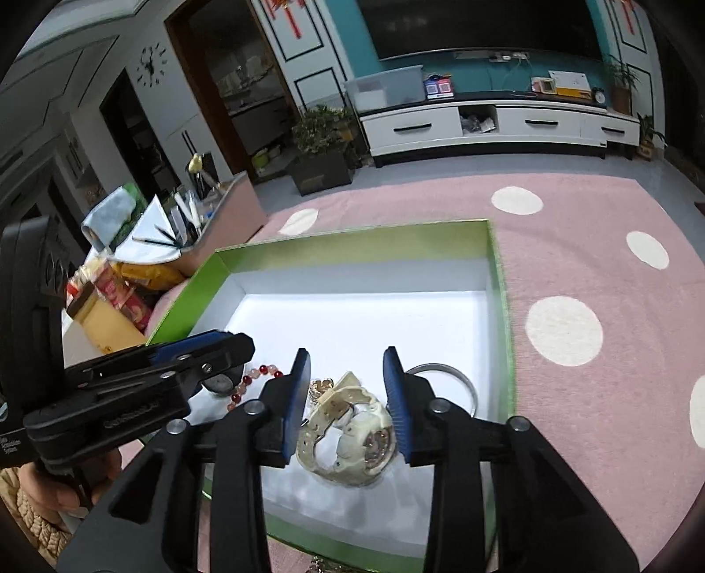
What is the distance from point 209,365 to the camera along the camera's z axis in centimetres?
12.6

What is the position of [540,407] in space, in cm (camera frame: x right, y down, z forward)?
(12.7, 7.9, 13.2)

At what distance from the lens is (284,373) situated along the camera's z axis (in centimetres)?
22.1

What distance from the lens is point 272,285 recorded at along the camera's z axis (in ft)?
0.946

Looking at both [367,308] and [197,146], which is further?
[197,146]

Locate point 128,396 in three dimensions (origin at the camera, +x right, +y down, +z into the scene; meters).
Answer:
(-0.079, 0.040, 0.067)

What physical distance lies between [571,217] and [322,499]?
1.234 feet

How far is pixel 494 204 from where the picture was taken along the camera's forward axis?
0.299 m

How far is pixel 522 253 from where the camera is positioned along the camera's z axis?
9.08 inches

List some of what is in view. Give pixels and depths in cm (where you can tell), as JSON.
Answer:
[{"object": "wall clock", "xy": [149, 66]}, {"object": "long white media cabinet", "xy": [498, 125], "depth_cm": 122.9}, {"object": "cream watch", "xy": [352, 432], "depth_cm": 12.8}]

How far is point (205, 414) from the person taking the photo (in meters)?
0.208

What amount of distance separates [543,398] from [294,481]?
178mm

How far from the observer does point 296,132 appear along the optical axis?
164.3 centimetres

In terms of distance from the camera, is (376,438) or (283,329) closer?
(376,438)

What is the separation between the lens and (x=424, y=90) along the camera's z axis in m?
1.257

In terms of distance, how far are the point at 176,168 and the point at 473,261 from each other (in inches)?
125.83

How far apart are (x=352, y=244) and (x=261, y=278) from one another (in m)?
0.121

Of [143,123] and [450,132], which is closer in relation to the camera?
[450,132]
